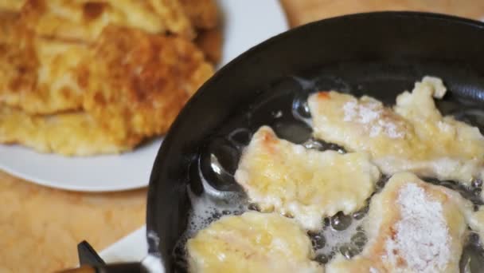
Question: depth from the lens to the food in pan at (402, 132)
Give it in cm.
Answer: 51.0 cm

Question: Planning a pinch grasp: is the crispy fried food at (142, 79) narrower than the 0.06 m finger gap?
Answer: no

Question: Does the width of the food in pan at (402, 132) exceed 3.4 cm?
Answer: yes

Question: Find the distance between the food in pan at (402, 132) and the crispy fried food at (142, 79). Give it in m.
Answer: 0.211 m

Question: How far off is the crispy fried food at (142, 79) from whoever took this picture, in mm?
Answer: 626 mm

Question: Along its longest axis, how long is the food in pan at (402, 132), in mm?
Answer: 110 mm

